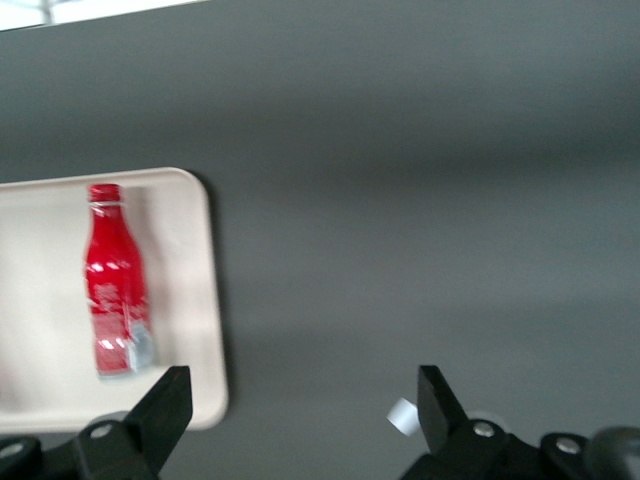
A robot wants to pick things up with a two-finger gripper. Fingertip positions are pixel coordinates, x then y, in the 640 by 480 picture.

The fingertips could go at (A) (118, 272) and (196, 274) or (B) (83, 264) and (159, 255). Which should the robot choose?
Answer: B

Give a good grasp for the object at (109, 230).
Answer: [[78, 252], [164, 253]]

